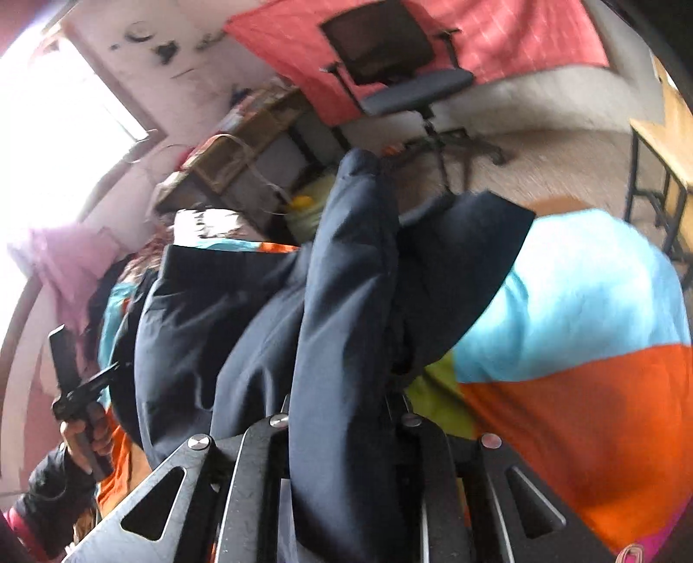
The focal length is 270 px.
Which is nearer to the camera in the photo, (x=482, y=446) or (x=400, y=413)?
(x=482, y=446)

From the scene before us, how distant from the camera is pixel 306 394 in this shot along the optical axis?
0.249 ft

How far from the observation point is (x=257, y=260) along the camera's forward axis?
219 mm

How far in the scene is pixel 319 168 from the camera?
1.76 m

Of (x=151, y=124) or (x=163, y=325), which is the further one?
(x=151, y=124)

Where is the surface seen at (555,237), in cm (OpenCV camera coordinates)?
(24.2, -7.1, 22.4)

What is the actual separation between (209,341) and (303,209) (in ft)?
2.68

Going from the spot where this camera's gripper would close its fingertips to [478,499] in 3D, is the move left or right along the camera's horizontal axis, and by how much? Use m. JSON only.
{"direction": "right", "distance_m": 0.036}

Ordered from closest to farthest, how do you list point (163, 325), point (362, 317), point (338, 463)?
point (338, 463) < point (362, 317) < point (163, 325)

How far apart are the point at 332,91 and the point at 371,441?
1.66 m

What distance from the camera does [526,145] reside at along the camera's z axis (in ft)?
3.26

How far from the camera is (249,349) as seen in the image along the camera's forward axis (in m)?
0.15

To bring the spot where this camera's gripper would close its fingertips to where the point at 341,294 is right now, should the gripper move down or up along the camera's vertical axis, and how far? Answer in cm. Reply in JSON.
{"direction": "up", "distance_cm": 3.9}

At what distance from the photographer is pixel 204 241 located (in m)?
0.58

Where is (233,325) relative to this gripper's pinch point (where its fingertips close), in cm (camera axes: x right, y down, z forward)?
(-8.3, -1.8, 5.9)

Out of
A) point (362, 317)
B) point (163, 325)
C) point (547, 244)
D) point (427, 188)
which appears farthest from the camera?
point (427, 188)

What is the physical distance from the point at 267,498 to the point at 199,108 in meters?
1.64

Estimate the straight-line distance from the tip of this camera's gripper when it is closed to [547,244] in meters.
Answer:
0.27

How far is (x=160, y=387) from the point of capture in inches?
6.47

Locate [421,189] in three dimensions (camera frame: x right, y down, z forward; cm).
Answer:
(38.9, -54.5, 119.2)

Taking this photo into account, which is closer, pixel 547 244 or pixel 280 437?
pixel 280 437

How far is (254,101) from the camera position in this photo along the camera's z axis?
1038 mm

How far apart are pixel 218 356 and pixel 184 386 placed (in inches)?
1.45

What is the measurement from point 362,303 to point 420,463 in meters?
0.05

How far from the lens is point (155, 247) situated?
2.538 ft

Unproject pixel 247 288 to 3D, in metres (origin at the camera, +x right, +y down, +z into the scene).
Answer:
(-0.078, -0.010, 0.208)

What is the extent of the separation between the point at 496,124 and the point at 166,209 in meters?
1.75
